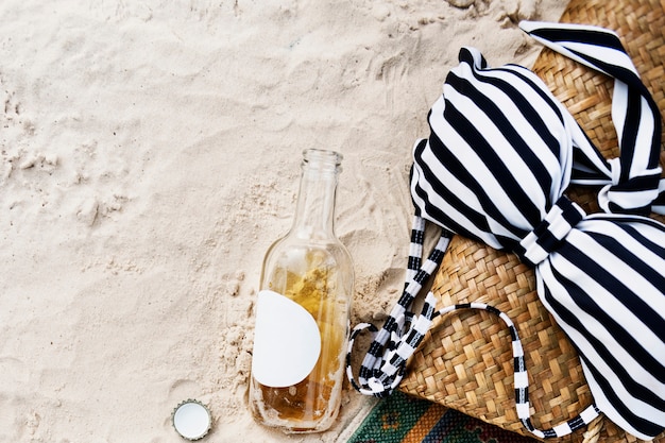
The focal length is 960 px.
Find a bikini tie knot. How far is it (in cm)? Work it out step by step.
Position in the image: (550, 232)
Opposite edges: (523, 260), (576, 204)
Size in the image = √((576 - 523)² + (260 - 204)²) = 77 px
True size ≈ 5.4 cm
Depth = focal length · true size / size in the image = 960 · 5.4 / 77 = 67.3 cm
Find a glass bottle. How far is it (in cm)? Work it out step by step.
Position in the image: (303, 311)
Opposite edges: (290, 430), (322, 150)
Size in the image = √((322 - 290)² + (430 - 150)²) = 282 px
True size ≈ 20.8 cm
Depth = focal length · true size / size in the image = 960 · 20.8 / 282 = 70.8 cm
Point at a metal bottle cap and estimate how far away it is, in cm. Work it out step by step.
Position in the image: (191, 420)
Opposite edges: (180, 404), (204, 436)
Size in the image = √((204 - 180)² + (436 - 404)²) = 40 px
True size ≈ 3.1 cm
Depth = focal length · true size / size in the image = 960 · 3.1 / 40 = 74.4 cm
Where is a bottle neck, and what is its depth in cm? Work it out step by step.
Position in the image: (317, 196)
Opposite edges: (311, 238), (323, 151)
Size in the image = √((323 - 311)² + (238 - 151)²) = 88 px
True size ≈ 6.4 cm
Depth = focal length · true size / size in the image = 960 · 6.4 / 88 = 69.8 cm
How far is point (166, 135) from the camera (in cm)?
75.8
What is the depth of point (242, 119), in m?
0.763
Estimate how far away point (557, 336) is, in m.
0.699
